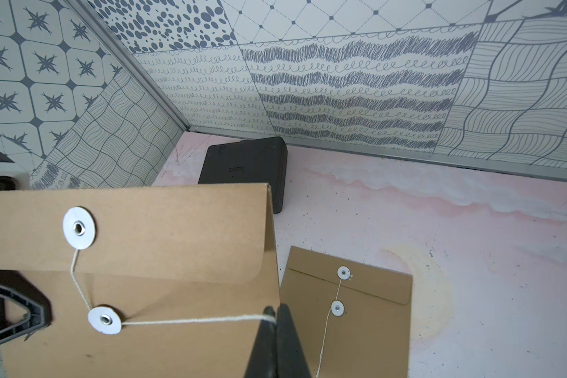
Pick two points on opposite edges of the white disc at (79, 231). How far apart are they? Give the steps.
Real span: about 2.4 cm
Opposite edges: (79, 207), (79, 249)
Apparent span = 249 - 207 = 42 px
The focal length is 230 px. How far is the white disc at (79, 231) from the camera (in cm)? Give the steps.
Depth = focal length * real span / apparent span = 230 * 2.4 / 42 = 13.1 cm
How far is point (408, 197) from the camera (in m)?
0.49
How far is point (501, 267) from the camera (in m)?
0.39
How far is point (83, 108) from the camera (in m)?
0.61
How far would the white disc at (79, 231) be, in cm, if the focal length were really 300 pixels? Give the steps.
Depth = focal length * real span / apparent span = 300 * 2.4 / 42 = 17.1 cm
